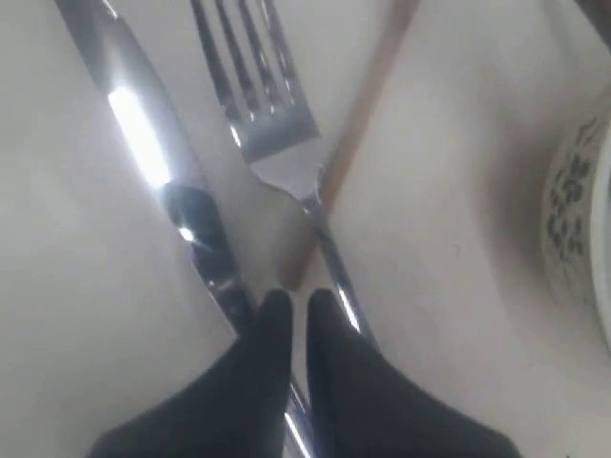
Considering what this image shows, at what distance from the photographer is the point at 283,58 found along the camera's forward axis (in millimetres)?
135

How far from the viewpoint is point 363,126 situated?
0.461ft

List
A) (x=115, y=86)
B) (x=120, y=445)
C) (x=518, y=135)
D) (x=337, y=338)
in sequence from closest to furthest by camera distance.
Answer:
(x=120, y=445)
(x=337, y=338)
(x=115, y=86)
(x=518, y=135)

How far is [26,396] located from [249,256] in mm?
70

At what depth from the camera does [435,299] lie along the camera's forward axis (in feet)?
0.48

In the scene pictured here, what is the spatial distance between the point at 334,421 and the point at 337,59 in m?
0.11

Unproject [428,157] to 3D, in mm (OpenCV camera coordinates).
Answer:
(38, -15, 144)

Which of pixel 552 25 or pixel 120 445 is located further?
pixel 552 25

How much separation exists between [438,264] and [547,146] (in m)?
0.05

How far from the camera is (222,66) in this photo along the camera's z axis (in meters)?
0.13

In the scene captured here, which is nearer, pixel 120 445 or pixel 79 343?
pixel 120 445

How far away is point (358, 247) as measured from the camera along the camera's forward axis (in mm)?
140

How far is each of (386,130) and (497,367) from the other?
0.08 meters

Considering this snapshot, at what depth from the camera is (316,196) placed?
5.39 inches

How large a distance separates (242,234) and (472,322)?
0.253 feet

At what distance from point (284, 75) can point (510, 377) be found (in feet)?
0.39

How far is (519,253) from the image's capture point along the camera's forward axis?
15.1 centimetres

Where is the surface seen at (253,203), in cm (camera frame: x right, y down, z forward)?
(-1.4, -0.1, 13.3)

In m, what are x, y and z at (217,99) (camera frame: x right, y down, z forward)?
(-0.024, -0.030, 0.131)

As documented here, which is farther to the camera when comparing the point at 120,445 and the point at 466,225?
the point at 466,225

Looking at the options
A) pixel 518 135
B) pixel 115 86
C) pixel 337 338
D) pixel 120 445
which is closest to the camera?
pixel 120 445

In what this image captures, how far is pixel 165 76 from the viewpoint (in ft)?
0.43

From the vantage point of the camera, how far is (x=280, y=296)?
110mm
